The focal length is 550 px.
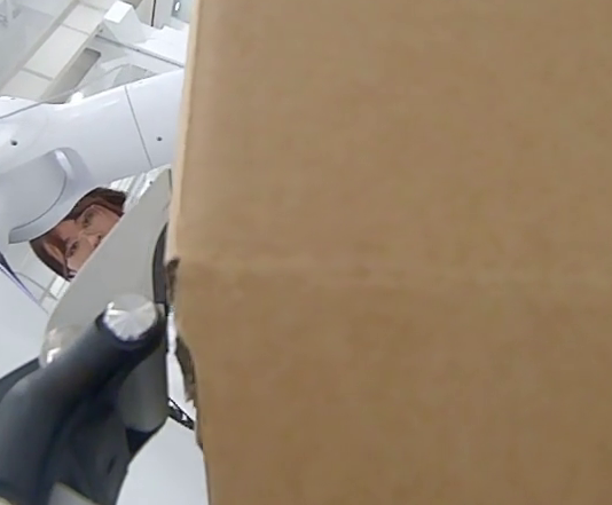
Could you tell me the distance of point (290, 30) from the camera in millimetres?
82

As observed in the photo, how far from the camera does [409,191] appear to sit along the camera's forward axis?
2.79 inches

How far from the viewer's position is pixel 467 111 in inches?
3.10

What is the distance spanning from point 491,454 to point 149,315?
0.049 metres

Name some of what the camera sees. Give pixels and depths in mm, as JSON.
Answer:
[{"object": "carton wall", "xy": [470, 269], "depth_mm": 68}]

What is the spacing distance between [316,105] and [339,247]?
0.071 ft

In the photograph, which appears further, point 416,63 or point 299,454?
point 416,63

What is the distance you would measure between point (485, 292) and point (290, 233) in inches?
0.92

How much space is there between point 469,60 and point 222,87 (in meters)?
0.039

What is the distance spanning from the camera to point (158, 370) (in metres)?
0.085

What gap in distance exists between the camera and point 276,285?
6.3 cm

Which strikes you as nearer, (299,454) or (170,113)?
(299,454)

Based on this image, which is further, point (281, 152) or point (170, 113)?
point (170, 113)

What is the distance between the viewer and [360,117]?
75 mm

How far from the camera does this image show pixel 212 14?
8.1 centimetres

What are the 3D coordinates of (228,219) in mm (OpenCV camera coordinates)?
(-9, -4, 65)

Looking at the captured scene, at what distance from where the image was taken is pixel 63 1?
194.19 inches

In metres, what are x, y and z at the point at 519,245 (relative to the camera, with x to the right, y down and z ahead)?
(0.026, -0.001, 0.070)
